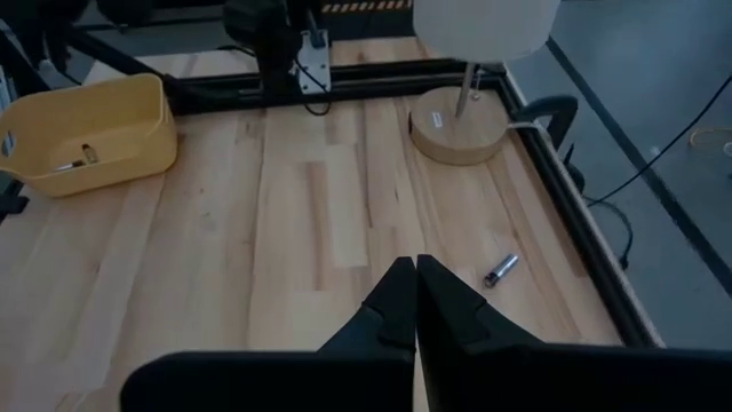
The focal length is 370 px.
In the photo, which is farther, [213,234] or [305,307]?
[213,234]

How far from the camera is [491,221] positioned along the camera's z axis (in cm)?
47.2

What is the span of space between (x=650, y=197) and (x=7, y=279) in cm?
195.4

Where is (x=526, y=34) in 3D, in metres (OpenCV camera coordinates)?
(0.163, -0.178, 0.379)

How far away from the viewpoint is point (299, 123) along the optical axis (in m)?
0.588

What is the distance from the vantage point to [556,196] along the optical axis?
1.584 ft

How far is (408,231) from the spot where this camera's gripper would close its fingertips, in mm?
357

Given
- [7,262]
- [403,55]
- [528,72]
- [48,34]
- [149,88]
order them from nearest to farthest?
[48,34]
[7,262]
[149,88]
[403,55]
[528,72]

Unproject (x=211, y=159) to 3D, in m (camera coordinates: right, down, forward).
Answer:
(-0.231, -0.072, 0.545)

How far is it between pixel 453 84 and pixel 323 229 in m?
0.346

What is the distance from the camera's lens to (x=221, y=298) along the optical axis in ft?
1.363

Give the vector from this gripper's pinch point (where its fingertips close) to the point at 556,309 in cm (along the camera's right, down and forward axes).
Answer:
(19.3, 9.1, 29.2)

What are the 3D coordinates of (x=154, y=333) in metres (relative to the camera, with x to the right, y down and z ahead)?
(-0.227, 0.132, 0.392)

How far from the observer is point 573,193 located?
47.6 centimetres

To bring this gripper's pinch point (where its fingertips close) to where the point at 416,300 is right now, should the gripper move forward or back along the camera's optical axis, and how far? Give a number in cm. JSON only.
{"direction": "back", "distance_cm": 2.9}

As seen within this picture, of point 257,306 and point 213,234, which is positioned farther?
point 213,234

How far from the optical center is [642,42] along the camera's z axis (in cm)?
224.7

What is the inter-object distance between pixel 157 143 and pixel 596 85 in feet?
7.315

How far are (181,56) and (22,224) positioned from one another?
1.291 feet

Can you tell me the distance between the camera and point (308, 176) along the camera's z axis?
522 mm

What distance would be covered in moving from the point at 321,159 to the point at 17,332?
1.301 ft

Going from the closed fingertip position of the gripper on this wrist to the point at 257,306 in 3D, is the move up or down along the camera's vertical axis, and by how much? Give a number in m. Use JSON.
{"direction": "down", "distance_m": 0.089}

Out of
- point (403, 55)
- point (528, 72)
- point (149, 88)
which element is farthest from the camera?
point (528, 72)

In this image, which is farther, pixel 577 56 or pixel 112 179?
pixel 577 56

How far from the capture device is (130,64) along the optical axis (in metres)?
0.535

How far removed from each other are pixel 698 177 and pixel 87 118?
2.130 metres

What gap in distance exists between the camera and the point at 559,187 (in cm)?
48.6
